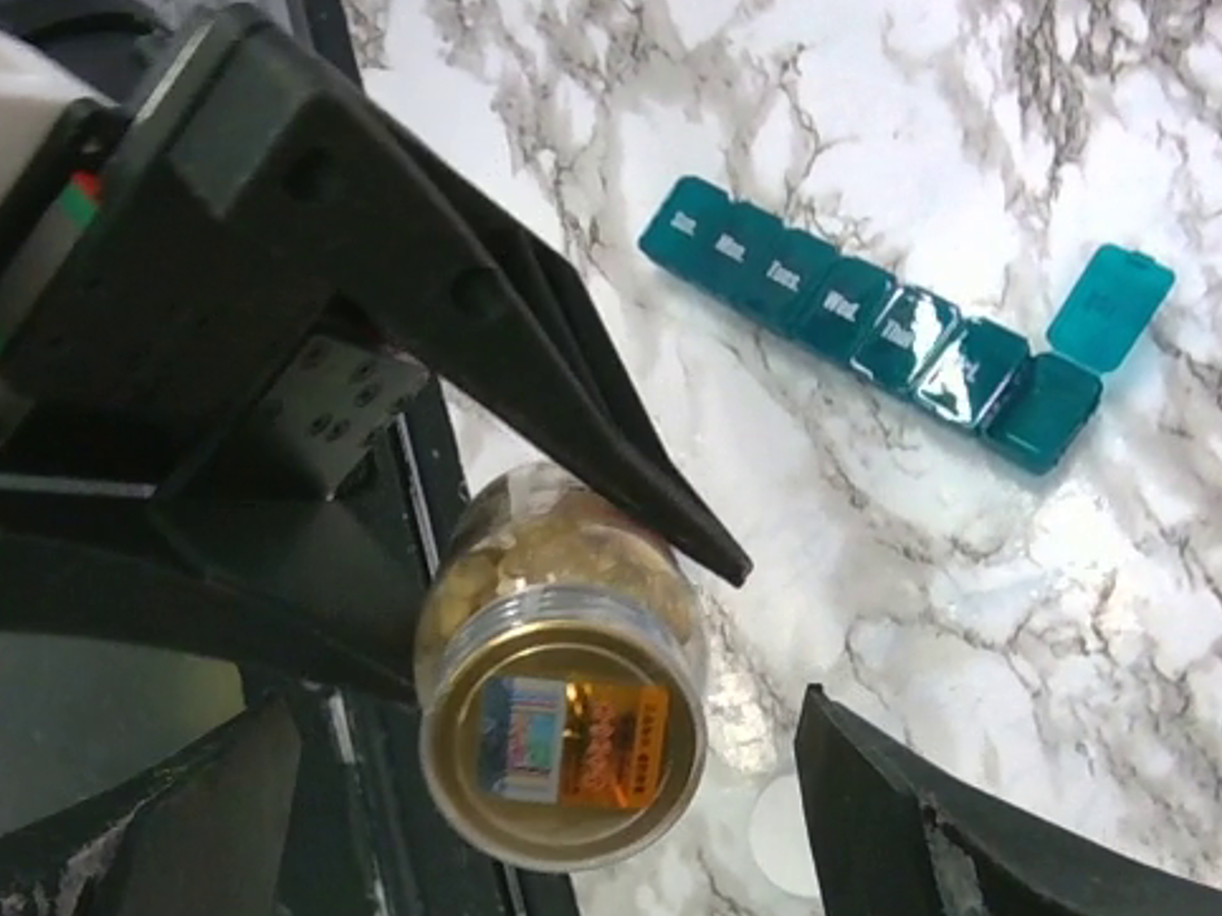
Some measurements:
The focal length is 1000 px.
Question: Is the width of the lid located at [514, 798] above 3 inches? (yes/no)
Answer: no

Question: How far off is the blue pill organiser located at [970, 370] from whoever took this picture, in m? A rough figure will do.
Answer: 0.37 metres

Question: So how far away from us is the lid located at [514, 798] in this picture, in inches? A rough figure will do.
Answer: 5 inches

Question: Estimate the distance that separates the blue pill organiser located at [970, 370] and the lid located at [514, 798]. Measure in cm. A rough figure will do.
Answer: 30 centimetres

